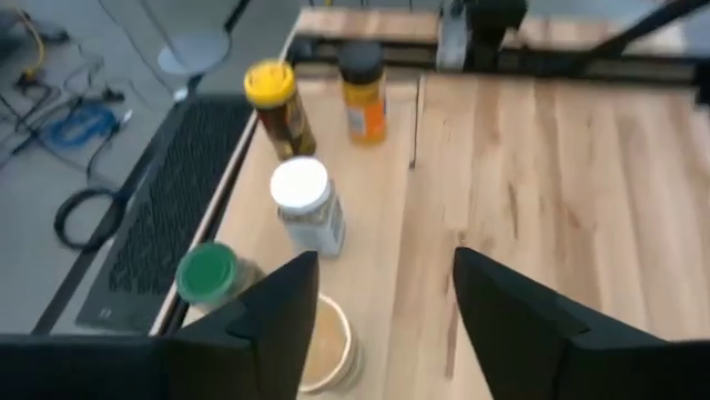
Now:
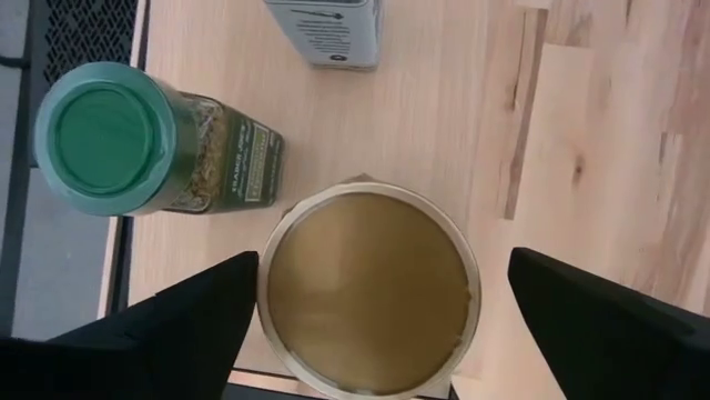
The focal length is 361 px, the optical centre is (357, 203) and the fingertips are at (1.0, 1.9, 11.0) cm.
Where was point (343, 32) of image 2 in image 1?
[317, 238]
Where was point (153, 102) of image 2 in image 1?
[230, 259]
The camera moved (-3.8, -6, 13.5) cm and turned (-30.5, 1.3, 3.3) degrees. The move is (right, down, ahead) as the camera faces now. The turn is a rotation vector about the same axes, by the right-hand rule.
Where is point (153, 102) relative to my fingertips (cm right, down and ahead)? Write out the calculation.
Same point in image 1: (230, 259)
Lens distortion: small
Corrected for the turn = (230, 259) rotated by (30.5, -1.3, -3.3) degrees = (211, 68)
Disparity in x = 211 - 153 = 58 px
Pixels from centre = 211 - 357 = -146 px
Depth = (focal length · move right - pixels from centre · move ahead) / disparity = (361 · (-3.8) - (-146) · 13.5) / 58 = (-1371.8 - (-1971)) / 58 = 599.2 / 58 = 10.3 cm
Right of the camera = (x - centre x) · depth / focal length = (153 - 357) · 10.3 / 361 = -5.8 cm
Down from the camera = (y - centre y) · depth / focal length = (102 - 203) · 10.3 / 361 = -2.9 cm
Offset = (right, down, depth) - fingertips = (-5.8, -2.9, 10.3) - (1.0, 1.9, 11.0) = (-6.8, -4.8, -0.7) cm
Would the fingertips close on that exact spot? no
